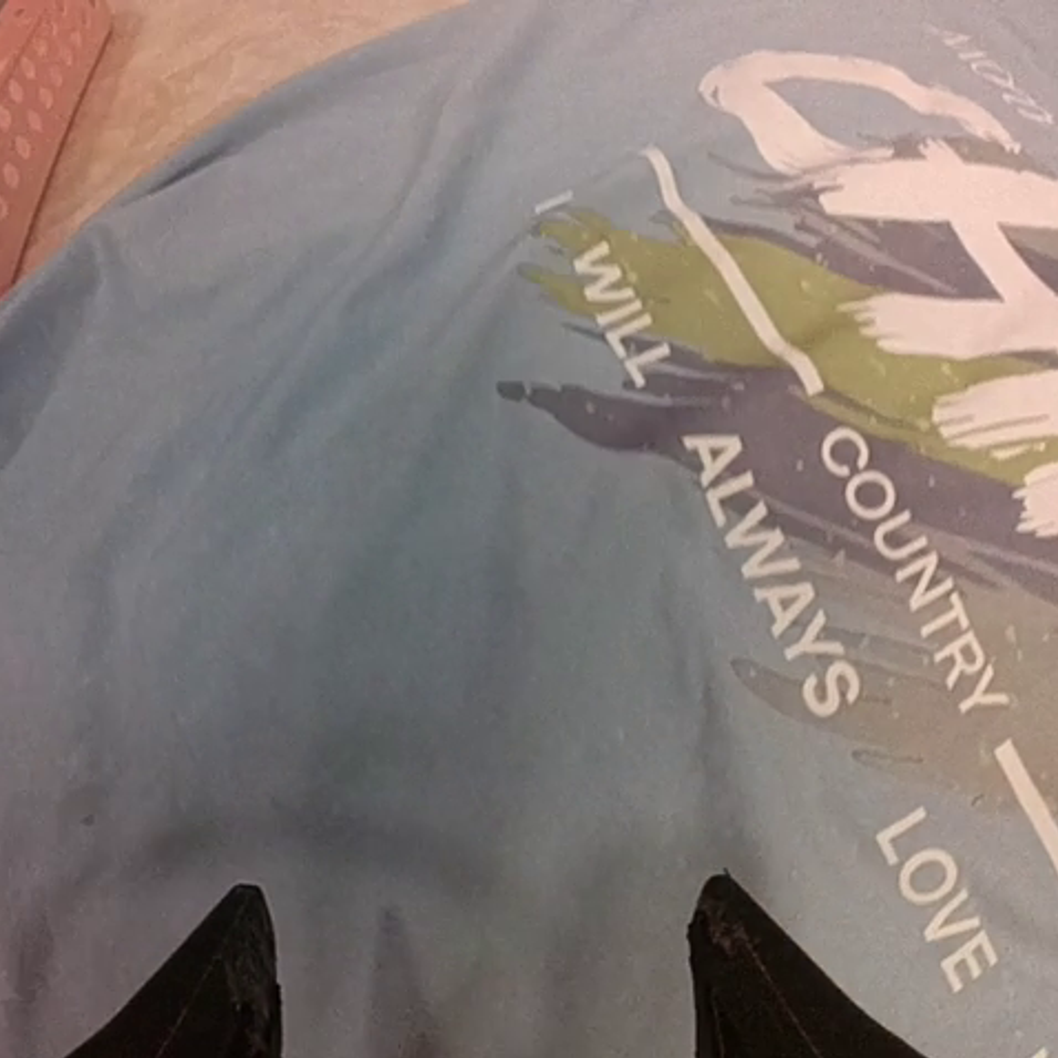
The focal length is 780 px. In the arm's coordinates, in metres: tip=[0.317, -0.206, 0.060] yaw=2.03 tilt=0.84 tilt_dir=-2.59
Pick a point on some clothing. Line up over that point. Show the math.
Clothing: pixel (581, 470)
Going straight down, the gripper lands at: (508, 891)
Error right in the image ≈ 0.019 m
Error up in the image ≈ 0.089 m
Image right, in the arm's axes = (cos(yaw), sin(yaw)) = (cos(2.03), sin(2.03)) = (-0.443, 0.896)
Image up, in the arm's axes = (-sin(yaw), cos(yaw)) = (-0.896, -0.443)
Move = error right * image right + error up * image up = 0.019 * (-0.443, 0.896) + 0.089 * (-0.896, -0.443) = (-0.088, -0.022) m
Target = tip + move = (0.317, -0.206) + (-0.088, -0.022) = (0.229, -0.228) m
Length of the move = sqrt((-0.088)^2 + (-0.022)^2) = 0.091 m
Lined up before moving (within 0.02 m)? 0.091 >= 0.02, so no
